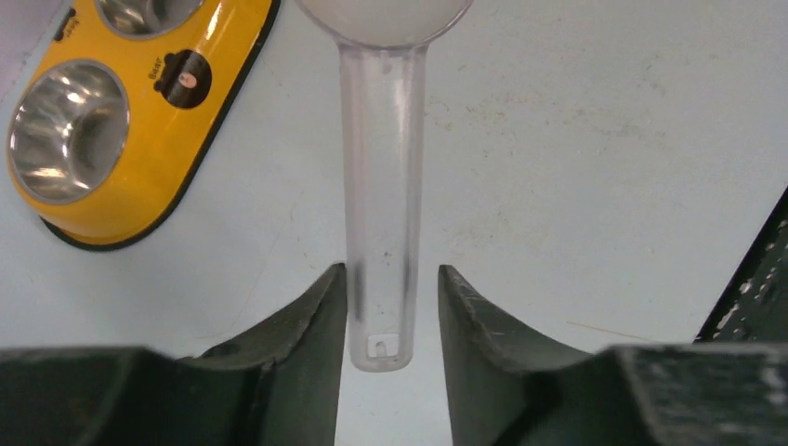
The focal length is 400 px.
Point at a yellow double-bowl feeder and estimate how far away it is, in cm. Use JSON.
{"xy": [146, 64], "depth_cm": 35.6}
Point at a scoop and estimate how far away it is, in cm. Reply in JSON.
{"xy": [384, 32], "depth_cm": 10.7}
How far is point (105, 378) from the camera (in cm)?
3.3
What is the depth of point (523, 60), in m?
0.321
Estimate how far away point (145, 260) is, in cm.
38.2
